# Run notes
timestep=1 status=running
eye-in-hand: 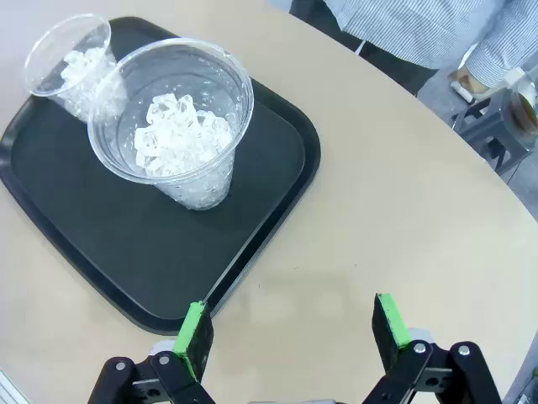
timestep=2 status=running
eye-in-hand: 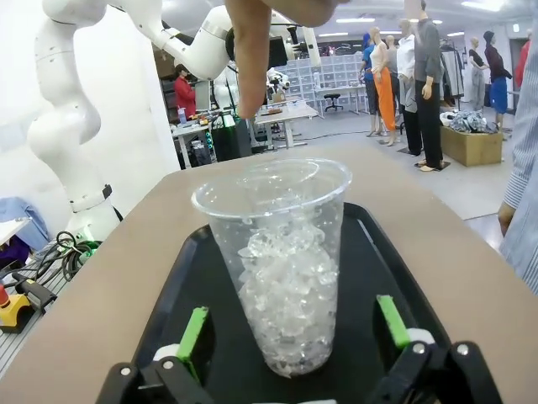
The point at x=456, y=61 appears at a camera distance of 339.9 centimeters.
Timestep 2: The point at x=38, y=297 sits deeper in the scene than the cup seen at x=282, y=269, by 36.9 centimeters.
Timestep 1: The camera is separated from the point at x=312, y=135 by 29.5 centimeters.
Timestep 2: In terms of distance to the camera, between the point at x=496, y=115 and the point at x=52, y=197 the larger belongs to the point at x=496, y=115.
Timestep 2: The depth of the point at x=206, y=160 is 376.7 centimeters.
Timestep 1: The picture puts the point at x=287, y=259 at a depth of 27.8 centimeters.
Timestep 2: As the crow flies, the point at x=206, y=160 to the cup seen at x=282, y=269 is 374.2 centimeters.
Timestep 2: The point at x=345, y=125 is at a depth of 518.5 centimeters.
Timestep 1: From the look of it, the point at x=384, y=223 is 28.2 centimeters from the camera.
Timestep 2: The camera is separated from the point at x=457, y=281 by 24.0 centimeters.
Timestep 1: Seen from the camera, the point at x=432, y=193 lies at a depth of 28.7 centimeters.
